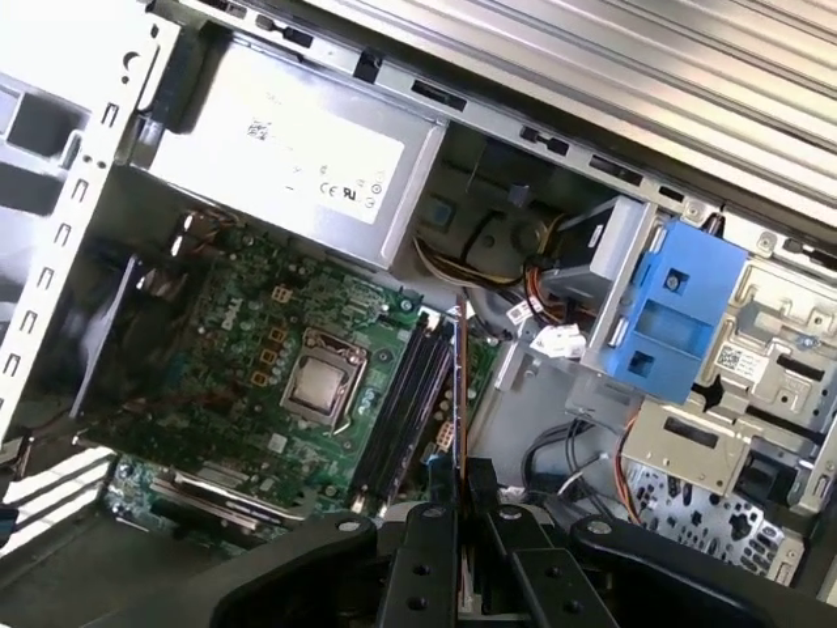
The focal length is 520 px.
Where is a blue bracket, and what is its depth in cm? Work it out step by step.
Pixel: (684, 281)
Endpoints: (640, 387), (704, 232)
Span in the image = √((704 - 640)² + (387 - 232)²) = 168 px
Real span ≈ 8.0 cm
Depth = focal length × real span / span in the image = 520 × 8.0 / 168 = 24.8 cm
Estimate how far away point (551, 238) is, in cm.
36.8
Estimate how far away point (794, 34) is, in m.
0.403
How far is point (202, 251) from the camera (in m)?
0.363
